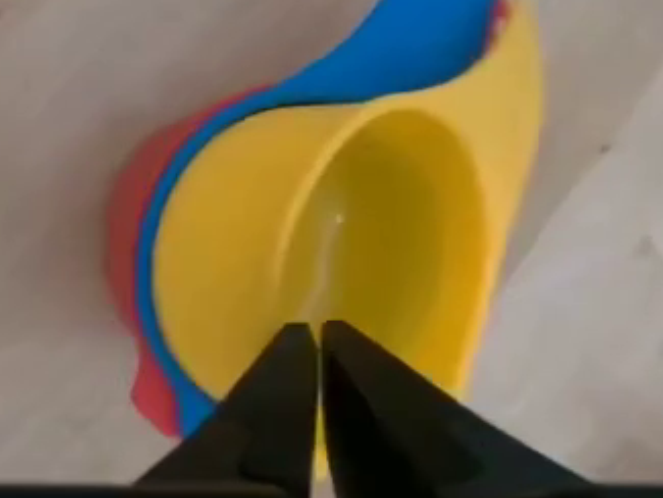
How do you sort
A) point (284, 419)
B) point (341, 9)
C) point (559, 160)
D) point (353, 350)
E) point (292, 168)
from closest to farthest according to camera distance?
point (284, 419)
point (353, 350)
point (292, 168)
point (341, 9)
point (559, 160)

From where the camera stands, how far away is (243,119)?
136 mm

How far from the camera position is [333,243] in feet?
0.56

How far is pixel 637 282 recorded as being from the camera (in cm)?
30.4

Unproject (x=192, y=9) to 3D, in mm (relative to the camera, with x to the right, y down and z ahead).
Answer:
(-40, -69, 186)

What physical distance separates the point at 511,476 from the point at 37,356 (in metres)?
0.15

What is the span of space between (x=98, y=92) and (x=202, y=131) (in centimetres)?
5.9

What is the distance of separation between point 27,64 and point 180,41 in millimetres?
43

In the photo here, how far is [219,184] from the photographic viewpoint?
0.13 meters

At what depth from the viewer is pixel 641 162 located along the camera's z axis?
0.970ft

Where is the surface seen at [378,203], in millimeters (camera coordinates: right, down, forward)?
(11, -11, 166)

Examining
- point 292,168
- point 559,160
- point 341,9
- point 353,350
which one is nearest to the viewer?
point 353,350

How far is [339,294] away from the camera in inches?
6.83

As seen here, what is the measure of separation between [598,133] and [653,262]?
0.223ft

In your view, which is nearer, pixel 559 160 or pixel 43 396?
pixel 43 396

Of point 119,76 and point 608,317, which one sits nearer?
point 119,76

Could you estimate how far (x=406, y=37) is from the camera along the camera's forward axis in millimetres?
155

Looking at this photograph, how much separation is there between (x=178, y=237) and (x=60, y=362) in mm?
77

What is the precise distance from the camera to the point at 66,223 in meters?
0.17

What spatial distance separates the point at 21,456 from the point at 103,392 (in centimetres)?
2.8

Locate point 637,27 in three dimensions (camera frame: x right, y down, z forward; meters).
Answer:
(0.124, -0.091, 0.285)

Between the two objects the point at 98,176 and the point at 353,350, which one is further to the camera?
the point at 98,176

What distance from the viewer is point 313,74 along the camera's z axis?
0.465 feet
